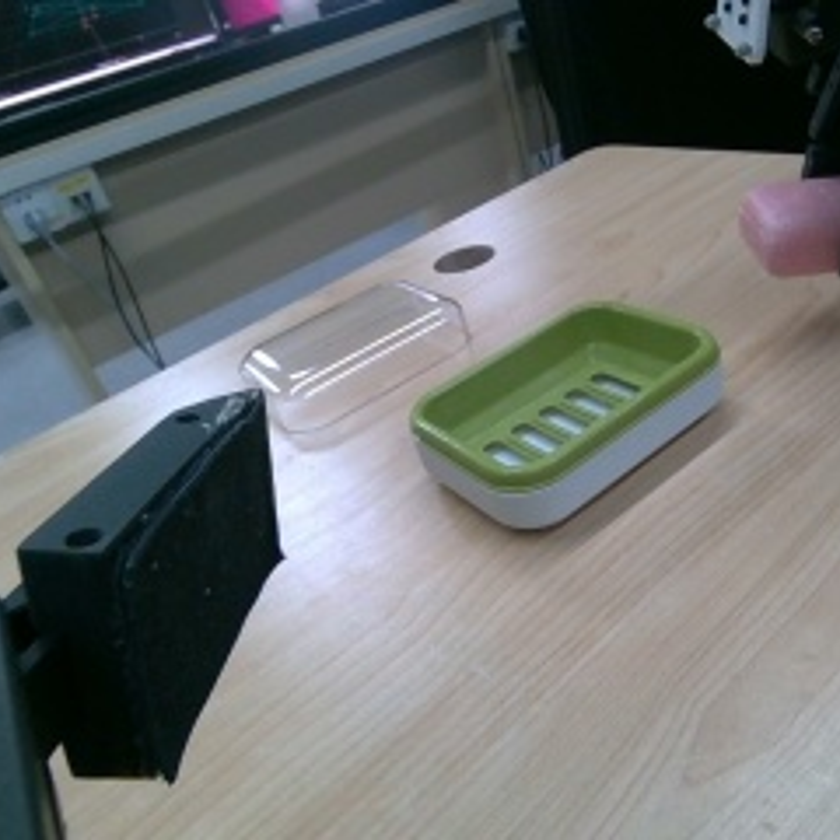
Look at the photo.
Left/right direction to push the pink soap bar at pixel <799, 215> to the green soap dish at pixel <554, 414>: left.
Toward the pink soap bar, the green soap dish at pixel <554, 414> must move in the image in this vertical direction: up.
